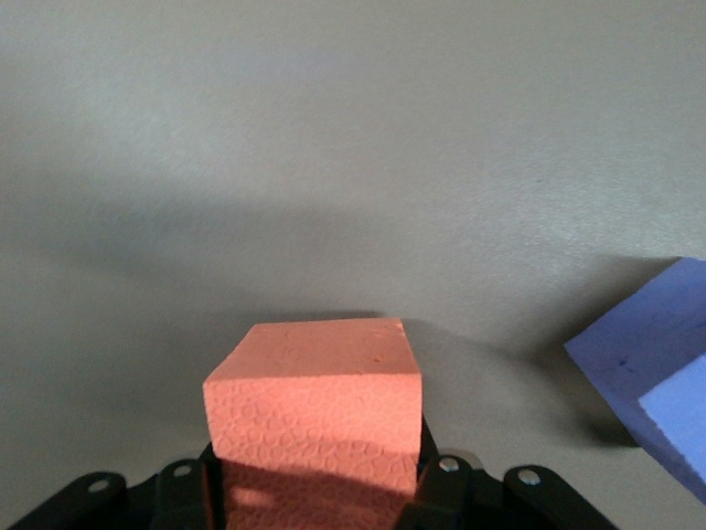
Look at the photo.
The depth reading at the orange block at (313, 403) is 113 mm.
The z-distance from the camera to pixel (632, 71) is 171 mm.
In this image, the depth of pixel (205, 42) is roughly 183 mm.
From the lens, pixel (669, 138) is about 172 mm away.
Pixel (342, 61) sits 179 mm from the camera.
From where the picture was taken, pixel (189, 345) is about 197 mm away.
